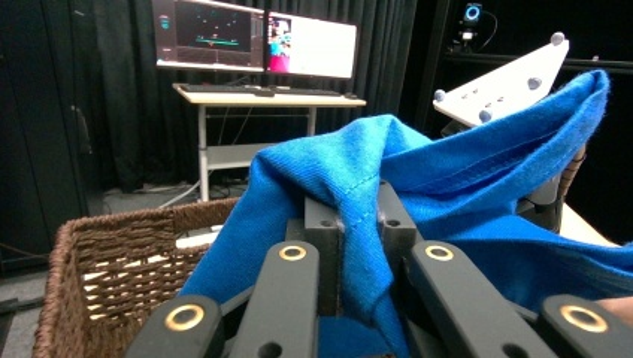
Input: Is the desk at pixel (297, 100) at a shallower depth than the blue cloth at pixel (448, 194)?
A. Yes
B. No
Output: B
